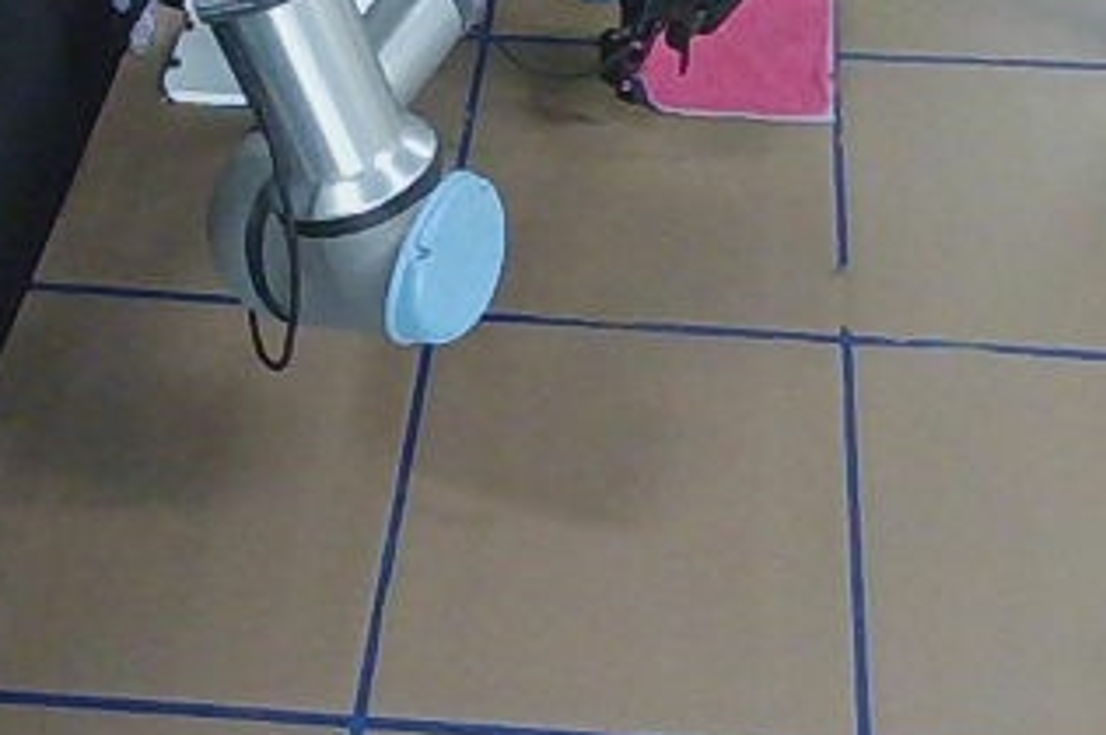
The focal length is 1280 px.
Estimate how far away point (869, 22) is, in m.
1.496
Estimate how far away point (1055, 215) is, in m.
1.330
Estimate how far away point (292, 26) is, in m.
0.751
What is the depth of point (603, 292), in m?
1.268
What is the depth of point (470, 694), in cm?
103.3
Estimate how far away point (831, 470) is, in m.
1.151
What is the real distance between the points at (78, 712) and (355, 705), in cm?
22.0
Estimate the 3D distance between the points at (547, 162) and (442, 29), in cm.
30.9
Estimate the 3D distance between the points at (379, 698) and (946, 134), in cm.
83.7
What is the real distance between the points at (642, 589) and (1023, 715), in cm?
32.1
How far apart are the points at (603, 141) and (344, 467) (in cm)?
46.6
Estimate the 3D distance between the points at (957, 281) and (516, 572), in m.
0.532
